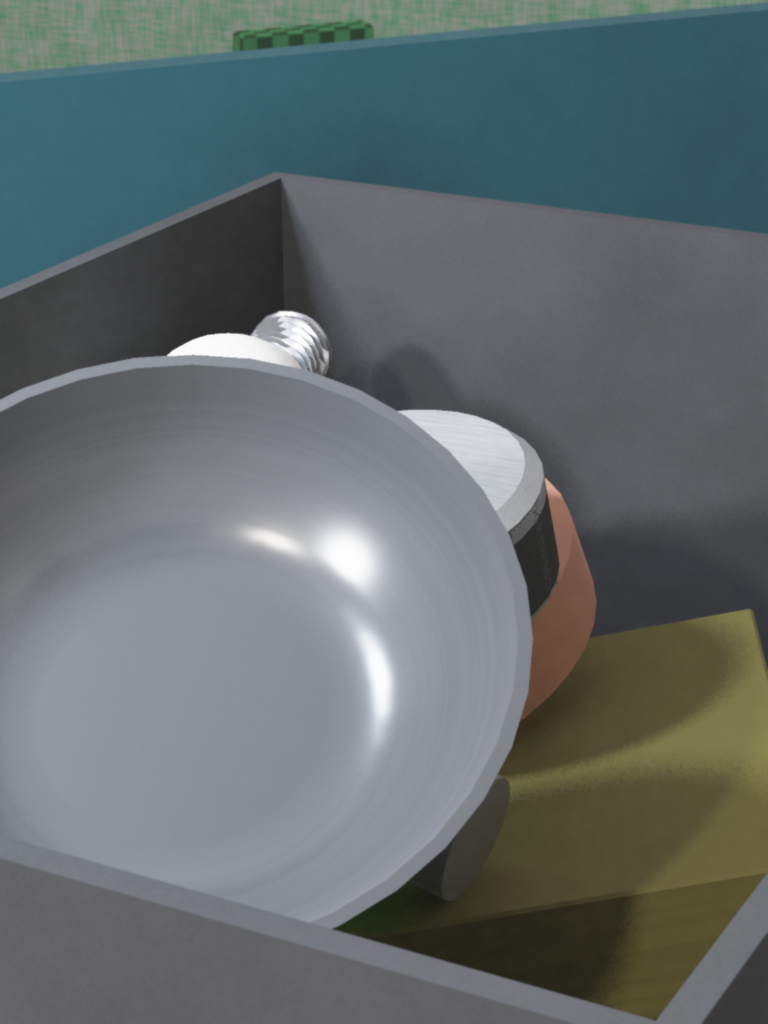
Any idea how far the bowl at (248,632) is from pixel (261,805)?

Around 4.3 cm

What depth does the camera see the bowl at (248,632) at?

Around 52.9 cm

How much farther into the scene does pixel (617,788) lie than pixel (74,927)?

Around 20.5 cm

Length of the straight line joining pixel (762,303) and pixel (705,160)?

Around 61.7 cm

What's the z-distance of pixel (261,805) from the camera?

Around 50.3 cm

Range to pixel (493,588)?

Around 50.4 cm

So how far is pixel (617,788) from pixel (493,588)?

Around 9.5 cm

